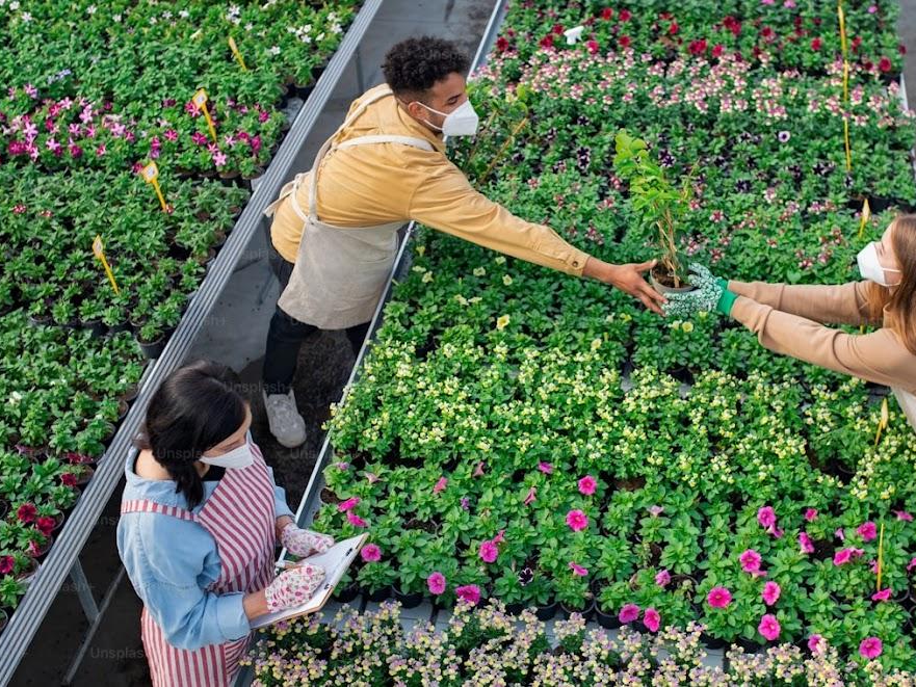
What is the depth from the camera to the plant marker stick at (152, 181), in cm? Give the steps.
Edge pixels: (142, 164), (171, 210)
Physical size parallel to the image plane ≈ 20.7 cm
Apparent size = √((171 - 142)² + (210 - 164)²) = 54 px
Focal length ≈ 1220 px
Distance from the camera = focal length · physical size / apparent size = 1220 · 20.7 / 54 = 467.7 cm
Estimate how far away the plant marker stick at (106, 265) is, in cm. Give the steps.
Edge pixels: (95, 235), (116, 295)
Physical size parallel to the image plane ≈ 22.4 cm
Apparent size = √((116 - 95)² + (295 - 235)²) = 64 px
Distance from the camera = focal length · physical size / apparent size = 1220 · 22.4 / 64 = 427.0 cm
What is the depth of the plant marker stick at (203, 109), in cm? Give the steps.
Edge pixels: (199, 89), (215, 144)
Physical size parallel to the image plane ≈ 23.1 cm
Apparent size = √((215 - 199)² + (144 - 89)²) = 57 px
Distance from the camera = focal length · physical size / apparent size = 1220 · 23.1 / 57 = 494.4 cm
